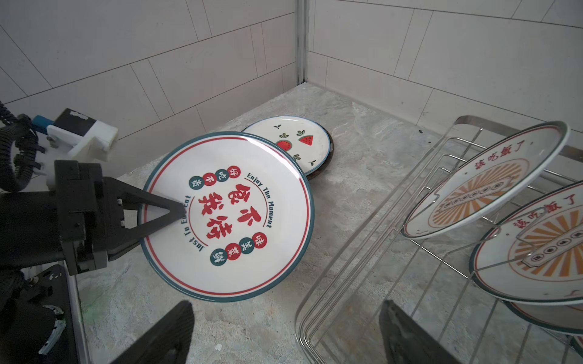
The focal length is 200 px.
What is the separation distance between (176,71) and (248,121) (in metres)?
0.197

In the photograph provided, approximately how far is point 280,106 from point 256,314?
51.1 cm

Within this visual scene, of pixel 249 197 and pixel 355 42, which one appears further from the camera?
pixel 355 42

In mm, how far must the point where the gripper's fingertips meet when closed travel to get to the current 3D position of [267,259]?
140

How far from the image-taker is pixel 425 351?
0.209 feet

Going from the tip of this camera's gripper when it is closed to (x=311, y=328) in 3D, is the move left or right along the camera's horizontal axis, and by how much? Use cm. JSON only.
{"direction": "right", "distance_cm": 4.1}

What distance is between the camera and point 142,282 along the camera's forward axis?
31.4 centimetres

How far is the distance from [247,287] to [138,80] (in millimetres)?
493

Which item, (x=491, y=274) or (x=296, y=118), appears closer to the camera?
(x=491, y=274)

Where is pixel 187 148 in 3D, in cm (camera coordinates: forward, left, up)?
(26.4, 12.0, 5.7)

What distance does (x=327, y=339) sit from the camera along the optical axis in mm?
252

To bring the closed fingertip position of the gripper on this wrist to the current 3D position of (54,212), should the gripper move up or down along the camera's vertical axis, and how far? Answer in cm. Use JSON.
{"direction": "up", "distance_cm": 3.9}

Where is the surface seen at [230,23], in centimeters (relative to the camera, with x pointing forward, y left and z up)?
(51.1, 12.4, 40.5)

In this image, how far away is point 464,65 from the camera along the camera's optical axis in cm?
40.8

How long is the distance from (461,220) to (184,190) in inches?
11.81

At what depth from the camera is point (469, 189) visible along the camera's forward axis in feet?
0.884

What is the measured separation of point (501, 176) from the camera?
23.3 centimetres

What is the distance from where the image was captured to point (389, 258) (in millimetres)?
308

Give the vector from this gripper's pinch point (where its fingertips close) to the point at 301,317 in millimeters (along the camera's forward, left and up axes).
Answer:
(174, -29, -99)

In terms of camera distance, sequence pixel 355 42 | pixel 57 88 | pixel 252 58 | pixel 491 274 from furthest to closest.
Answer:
1. pixel 252 58
2. pixel 355 42
3. pixel 57 88
4. pixel 491 274

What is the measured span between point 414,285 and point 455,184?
0.157 metres

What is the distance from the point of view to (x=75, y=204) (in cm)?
15.3

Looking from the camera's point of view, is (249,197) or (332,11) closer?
(249,197)

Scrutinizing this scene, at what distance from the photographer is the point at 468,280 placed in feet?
0.838

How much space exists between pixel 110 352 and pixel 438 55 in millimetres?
740

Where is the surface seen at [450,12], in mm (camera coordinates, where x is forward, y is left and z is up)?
(387, -321, 325)

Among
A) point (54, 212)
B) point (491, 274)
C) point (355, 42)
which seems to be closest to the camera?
point (54, 212)
